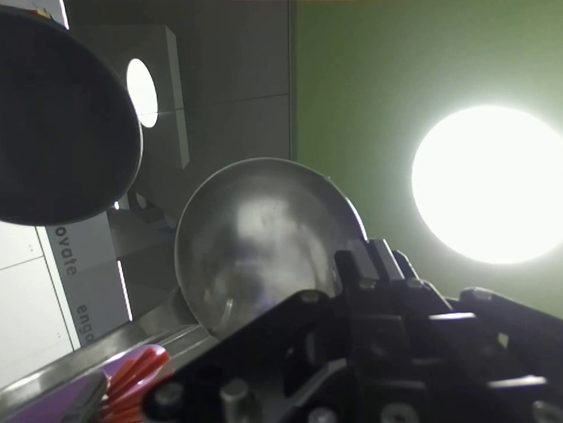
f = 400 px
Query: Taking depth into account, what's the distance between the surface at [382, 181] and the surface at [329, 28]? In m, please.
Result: 0.96 m
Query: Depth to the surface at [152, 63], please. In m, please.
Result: 3.41 m
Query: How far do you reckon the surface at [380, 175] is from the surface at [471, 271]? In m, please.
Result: 0.70 m
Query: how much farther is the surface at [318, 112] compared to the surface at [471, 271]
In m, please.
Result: 0.61 m
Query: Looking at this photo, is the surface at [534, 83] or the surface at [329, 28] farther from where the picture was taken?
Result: the surface at [329, 28]
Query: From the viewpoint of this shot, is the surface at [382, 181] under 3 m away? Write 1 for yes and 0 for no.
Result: 1
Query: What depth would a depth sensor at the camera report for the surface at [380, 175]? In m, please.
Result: 2.29 m
